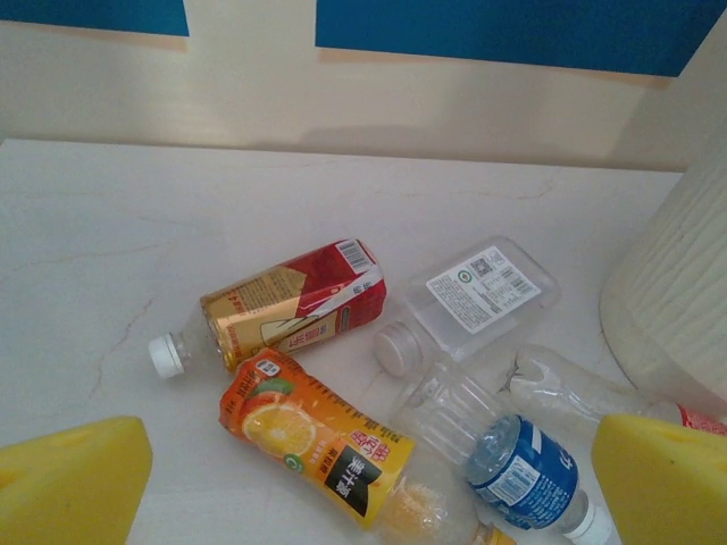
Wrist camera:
Query: Would someone who claims the white label located at (x=477, y=295) lies left of the image centre be mistaken? Answer in JSON.
Result: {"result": "yes"}
Query: Does a rightward nudge carry the blue label located at (x=518, y=460) toward the centre or away from the centre of the image? Answer in JSON.
Result: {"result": "away from the centre"}
Query: In a pixel editor, which arrow, right or left, would you hold to drag a marker placed on the orange fruit label located at (x=312, y=437) over to the white label located at (x=477, y=295)? Answer in JSON.
Result: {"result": "right"}
Query: If the photo were mistakenly rotated 180 degrees and then flipped top-to-bottom, which side of centre would the round white bin located at (x=682, y=295) be on, left or right? Answer in JSON.
Result: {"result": "left"}
Query: If the blue label located at (x=518, y=460) were pushed sideways until it fit snugly against the orange fruit label located at (x=312, y=437), which way would it travel in the photo, right or left? Answer in JSON.
Result: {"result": "left"}
